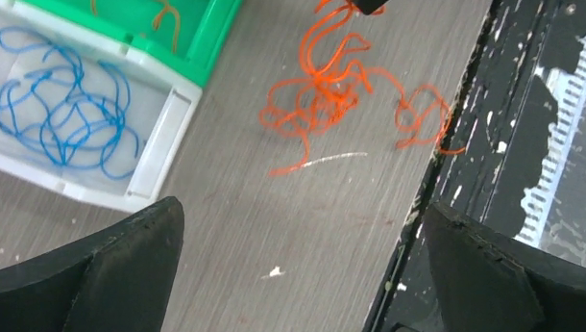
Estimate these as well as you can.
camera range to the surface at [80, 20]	315 mm
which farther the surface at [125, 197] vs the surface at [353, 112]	the surface at [353, 112]
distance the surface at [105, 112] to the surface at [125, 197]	96 mm
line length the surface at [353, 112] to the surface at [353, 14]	100 mm
